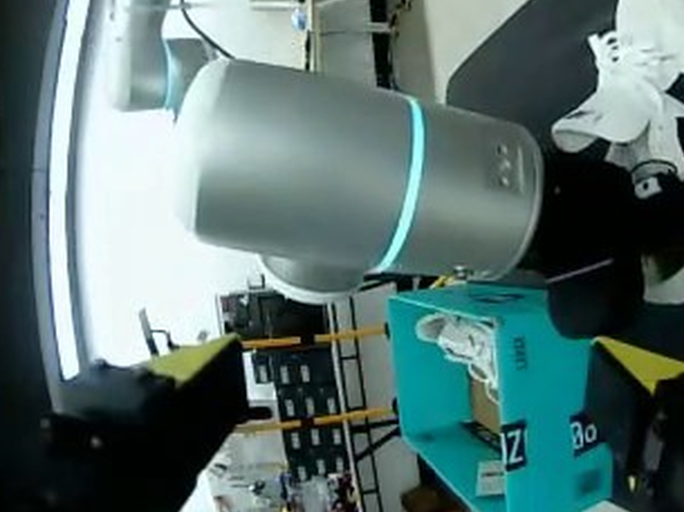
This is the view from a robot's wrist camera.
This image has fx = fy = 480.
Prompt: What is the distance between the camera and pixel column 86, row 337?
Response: Maybe 303.2 cm.

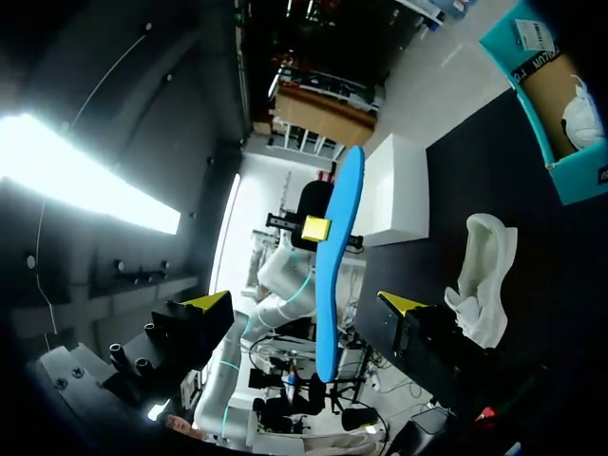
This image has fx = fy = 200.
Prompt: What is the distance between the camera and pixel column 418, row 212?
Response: Maybe 50.1 cm.

